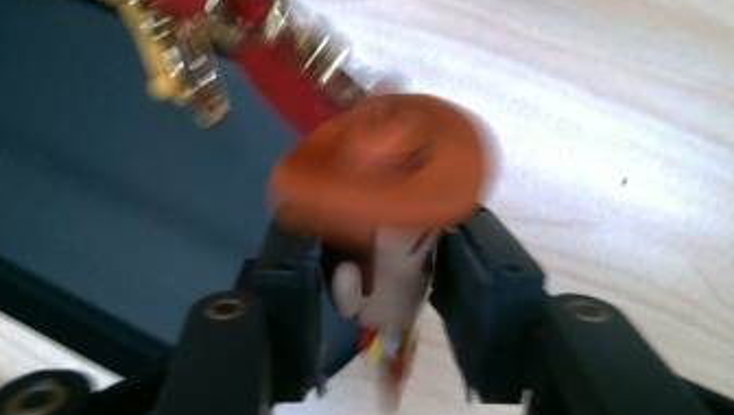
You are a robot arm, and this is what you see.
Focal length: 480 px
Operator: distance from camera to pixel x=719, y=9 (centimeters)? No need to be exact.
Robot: About 21 cm.
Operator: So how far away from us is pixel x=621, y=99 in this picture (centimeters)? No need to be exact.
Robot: About 21 cm.
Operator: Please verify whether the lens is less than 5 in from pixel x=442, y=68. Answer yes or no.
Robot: No.
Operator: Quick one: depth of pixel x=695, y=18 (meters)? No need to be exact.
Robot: About 0.21 m.
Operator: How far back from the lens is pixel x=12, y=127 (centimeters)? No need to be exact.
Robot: About 23 cm.
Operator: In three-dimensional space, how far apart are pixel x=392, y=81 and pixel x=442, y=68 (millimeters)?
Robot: About 23 mm.
